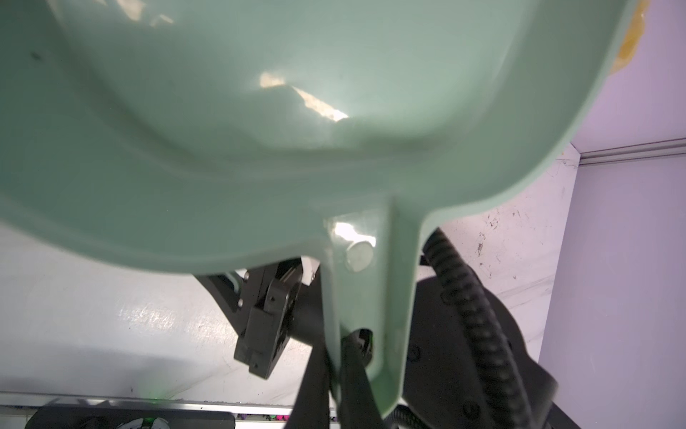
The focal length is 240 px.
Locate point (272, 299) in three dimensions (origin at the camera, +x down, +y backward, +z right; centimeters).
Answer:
(5.0, -14.7, -3.9)

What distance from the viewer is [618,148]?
690 millimetres

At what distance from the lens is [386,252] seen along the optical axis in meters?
0.07

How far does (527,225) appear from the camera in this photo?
23.96 inches

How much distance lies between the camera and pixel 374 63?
2.49 inches

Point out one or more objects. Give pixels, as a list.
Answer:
- green dustpan [259, 129]

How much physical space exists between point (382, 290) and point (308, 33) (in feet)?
0.23

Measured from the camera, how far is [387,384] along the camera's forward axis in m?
0.09

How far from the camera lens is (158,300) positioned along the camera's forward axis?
279mm

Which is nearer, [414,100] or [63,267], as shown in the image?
[414,100]

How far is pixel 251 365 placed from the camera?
15.1cm

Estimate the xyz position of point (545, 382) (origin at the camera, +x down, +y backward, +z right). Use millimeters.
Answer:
(67, -100, 87)

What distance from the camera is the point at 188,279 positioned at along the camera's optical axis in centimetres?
29.0

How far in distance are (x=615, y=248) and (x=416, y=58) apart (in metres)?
0.94

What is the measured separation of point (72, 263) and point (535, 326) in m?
0.91

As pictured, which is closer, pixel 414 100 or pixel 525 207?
pixel 414 100

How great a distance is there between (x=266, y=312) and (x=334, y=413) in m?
0.07

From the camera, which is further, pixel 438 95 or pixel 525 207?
pixel 525 207
